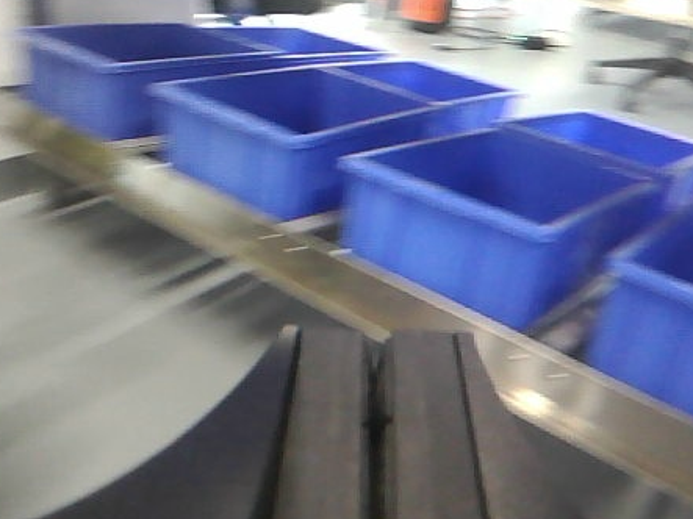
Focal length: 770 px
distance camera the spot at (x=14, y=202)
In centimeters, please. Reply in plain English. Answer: In this image, the depth of the spot at (x=14, y=202) is roughly 210.4 cm.
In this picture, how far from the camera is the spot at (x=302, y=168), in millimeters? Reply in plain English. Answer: Measured from the camera, the spot at (x=302, y=168) is 1249 mm away.
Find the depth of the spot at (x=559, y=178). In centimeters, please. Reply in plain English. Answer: The z-distance from the camera to the spot at (x=559, y=178) is 143.4 cm.
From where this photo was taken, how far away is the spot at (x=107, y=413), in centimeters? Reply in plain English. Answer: The spot at (x=107, y=413) is at a depth of 137.9 cm.
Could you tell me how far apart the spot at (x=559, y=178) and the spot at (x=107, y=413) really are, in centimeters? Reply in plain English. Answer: The vector from the spot at (x=559, y=178) to the spot at (x=107, y=413) has a length of 92.0 cm.
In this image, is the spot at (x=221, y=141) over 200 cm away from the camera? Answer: No
